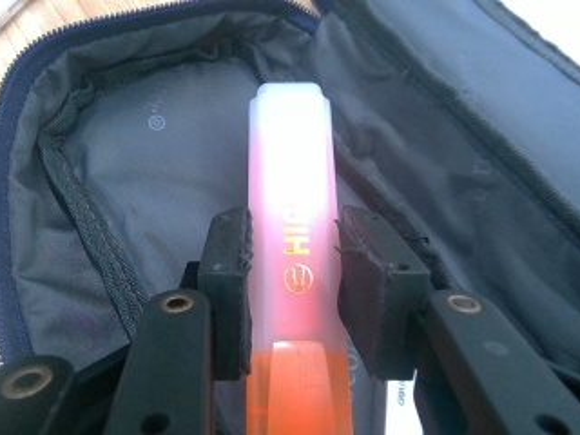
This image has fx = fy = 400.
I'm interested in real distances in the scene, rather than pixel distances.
Measure the point at <347, 138> to the point at <307, 254>, straight line. Tell me briefly.
Answer:
It comes to 0.078 metres.
Camera-to-point at <347, 138> range? Tell me briefly.
Answer:
About 0.160 metres.
Estimate the extra distance from the camera to the point at <156, 258> compared with the point at <0, 194>. Tell me briefly.
Answer:
About 0.022 metres further away.
the depth at the point at <307, 254>? Tell me briefly.
Answer:
Maybe 0.096 metres.
What's the distance from my viewpoint to the point at <169, 84>? Tell me briefly.
Answer:
Estimated at 0.159 metres.
